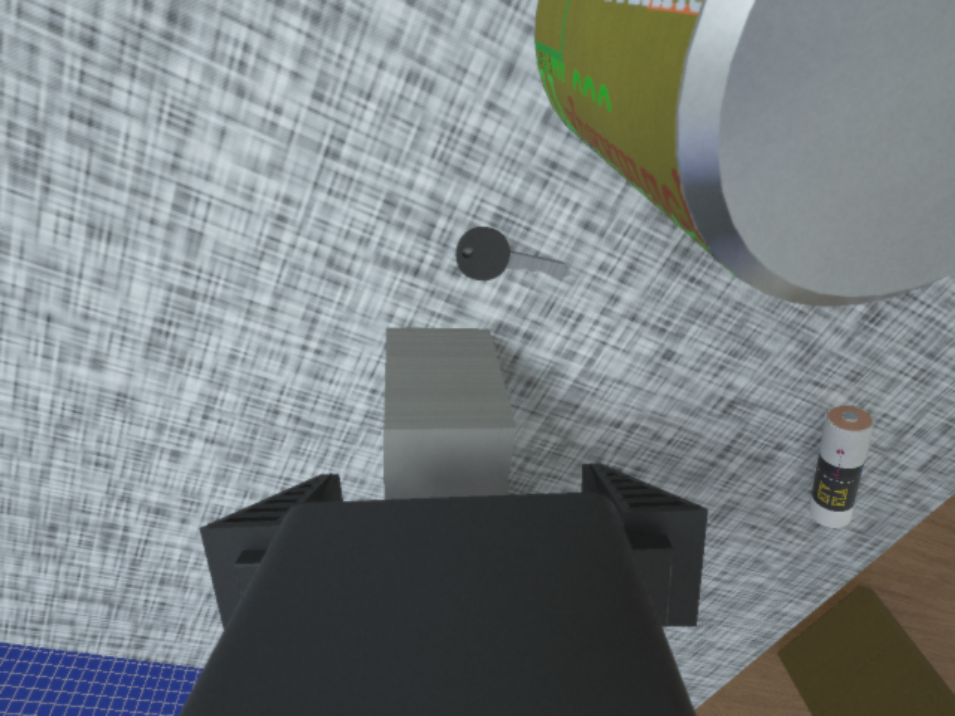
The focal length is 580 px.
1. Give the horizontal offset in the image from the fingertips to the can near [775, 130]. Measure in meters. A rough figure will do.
right 0.05
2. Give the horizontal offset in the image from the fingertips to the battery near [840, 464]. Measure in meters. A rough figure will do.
right 0.17
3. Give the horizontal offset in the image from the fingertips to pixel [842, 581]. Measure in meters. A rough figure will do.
right 0.22
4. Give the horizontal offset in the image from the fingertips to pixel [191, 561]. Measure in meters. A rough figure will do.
left 0.13
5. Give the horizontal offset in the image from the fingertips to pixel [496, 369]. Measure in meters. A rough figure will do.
right 0.01
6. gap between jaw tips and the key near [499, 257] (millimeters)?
78
